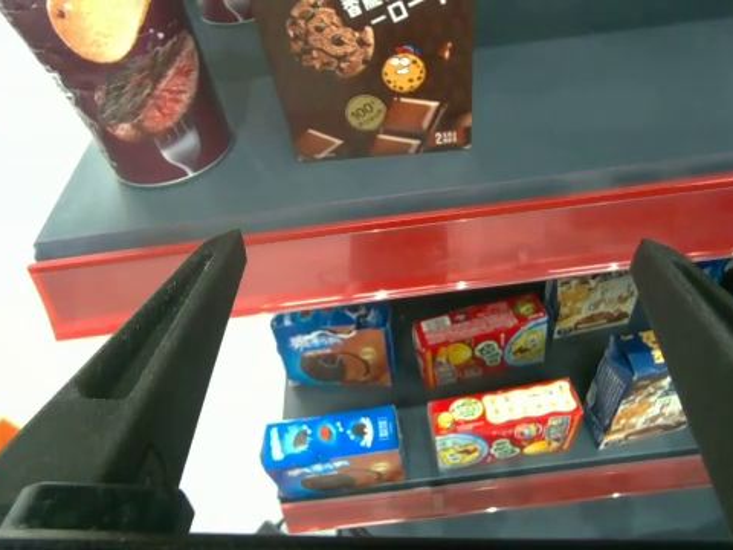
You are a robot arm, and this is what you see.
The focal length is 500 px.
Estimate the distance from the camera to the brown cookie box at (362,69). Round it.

21 cm, roughly.

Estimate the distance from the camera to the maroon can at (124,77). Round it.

22 cm, roughly.

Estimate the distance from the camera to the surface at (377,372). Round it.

56 cm, roughly.

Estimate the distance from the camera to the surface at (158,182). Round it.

25 cm, roughly.

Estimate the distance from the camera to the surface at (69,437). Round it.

7 cm, roughly.

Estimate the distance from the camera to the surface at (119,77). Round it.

22 cm, roughly.

